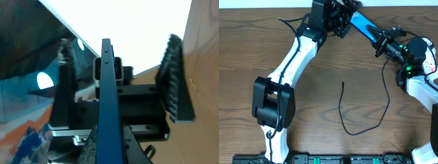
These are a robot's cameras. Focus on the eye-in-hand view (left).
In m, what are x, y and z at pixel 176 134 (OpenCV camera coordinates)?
(0.349, 0.273, 0.884)

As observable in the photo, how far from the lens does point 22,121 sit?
1.16m

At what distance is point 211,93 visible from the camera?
69.2cm

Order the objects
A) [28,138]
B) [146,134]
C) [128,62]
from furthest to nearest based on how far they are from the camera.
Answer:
[28,138] → [128,62] → [146,134]

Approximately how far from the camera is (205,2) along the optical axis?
43.2 cm

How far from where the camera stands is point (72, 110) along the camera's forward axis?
16.7cm

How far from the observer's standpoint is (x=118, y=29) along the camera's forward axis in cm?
53.1

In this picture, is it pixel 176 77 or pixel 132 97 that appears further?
pixel 132 97

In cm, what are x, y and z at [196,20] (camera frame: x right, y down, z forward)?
(27.8, -19.7, 52.8)

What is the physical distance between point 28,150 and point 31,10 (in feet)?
3.49

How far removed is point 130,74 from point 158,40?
49.2 cm

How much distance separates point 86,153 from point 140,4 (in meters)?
0.46

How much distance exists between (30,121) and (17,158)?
0.25 metres

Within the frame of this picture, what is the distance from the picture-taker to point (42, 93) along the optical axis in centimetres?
96.8

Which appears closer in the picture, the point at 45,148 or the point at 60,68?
the point at 60,68

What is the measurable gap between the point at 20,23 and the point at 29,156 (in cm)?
103.3

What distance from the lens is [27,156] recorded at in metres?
1.09

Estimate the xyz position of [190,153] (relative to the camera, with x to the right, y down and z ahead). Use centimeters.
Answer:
(40.5, 36.0, 85.1)

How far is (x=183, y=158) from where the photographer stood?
0.85 m

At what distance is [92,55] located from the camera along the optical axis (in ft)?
2.45

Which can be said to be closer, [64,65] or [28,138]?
[64,65]

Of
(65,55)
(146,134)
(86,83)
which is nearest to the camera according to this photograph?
(65,55)

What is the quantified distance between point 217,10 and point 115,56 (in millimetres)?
396
